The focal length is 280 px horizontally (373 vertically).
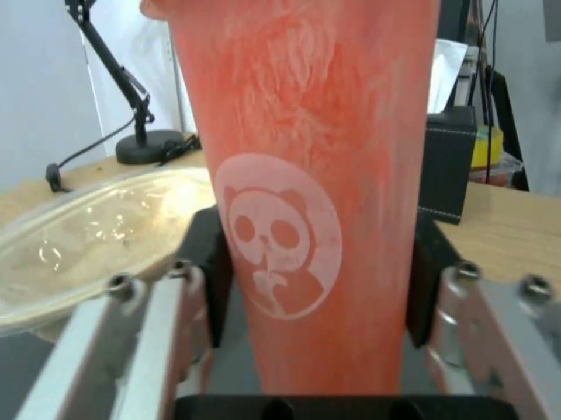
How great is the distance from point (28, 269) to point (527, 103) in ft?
9.08

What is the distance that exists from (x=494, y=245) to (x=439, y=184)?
0.08 m

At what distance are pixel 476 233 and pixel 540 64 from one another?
7.846 ft

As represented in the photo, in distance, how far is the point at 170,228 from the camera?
0.963 feet

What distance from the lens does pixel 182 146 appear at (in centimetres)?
61.2

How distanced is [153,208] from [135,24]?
64.2 centimetres

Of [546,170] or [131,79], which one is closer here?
[131,79]

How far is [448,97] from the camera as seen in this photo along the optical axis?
37.8 cm

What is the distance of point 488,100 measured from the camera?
6.169 ft

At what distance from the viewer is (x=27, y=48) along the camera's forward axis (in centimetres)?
78.7

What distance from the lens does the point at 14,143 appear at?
786 millimetres

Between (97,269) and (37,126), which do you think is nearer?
(97,269)

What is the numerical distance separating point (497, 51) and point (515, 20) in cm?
16.2

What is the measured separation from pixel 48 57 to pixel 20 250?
0.87 m

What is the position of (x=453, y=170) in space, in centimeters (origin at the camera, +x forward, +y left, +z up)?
(33.9, -20.8, 3.4)

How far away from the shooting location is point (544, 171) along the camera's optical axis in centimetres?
207.9

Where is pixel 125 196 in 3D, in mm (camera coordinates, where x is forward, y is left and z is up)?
(286, 158, 9)

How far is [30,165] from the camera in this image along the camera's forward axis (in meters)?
0.82

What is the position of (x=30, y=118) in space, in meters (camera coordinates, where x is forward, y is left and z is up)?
(0.809, 0.721, 0.193)

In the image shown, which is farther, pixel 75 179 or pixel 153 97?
pixel 153 97

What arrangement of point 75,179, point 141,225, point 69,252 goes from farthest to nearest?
1. point 75,179
2. point 141,225
3. point 69,252

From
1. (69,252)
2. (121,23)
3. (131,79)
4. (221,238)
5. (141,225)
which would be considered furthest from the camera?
(121,23)

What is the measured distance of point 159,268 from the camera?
0.17m
